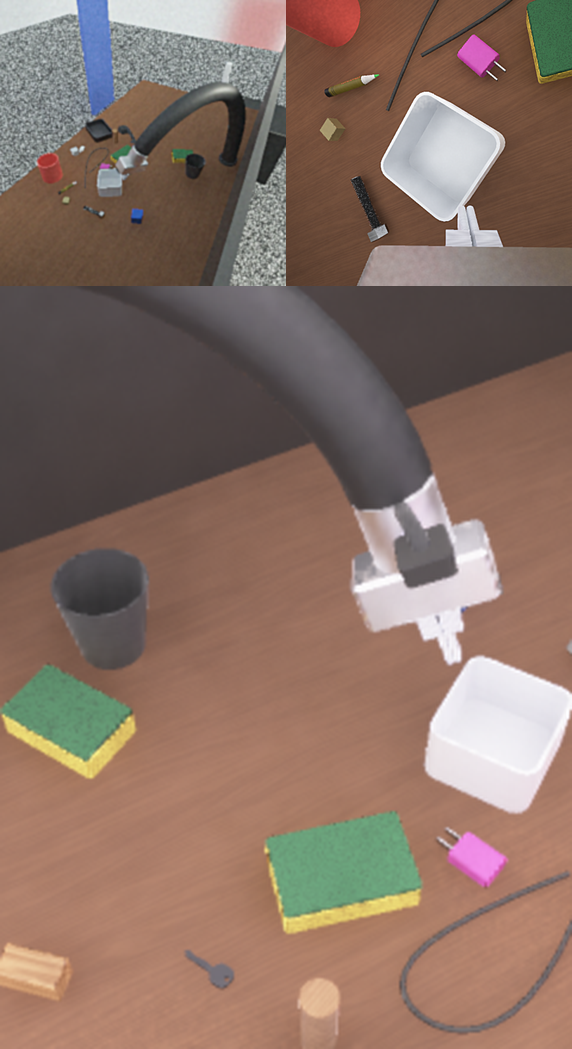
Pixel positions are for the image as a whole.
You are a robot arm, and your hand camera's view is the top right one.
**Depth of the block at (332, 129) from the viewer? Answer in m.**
Maybe 0.330 metres.

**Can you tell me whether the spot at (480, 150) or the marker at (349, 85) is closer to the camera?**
The spot at (480, 150), it seems.

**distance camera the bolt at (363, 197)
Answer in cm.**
That's 31.0 centimetres.

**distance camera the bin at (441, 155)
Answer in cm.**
Maybe 27.5 centimetres.

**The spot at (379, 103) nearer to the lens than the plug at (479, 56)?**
no

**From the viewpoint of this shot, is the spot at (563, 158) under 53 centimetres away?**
yes

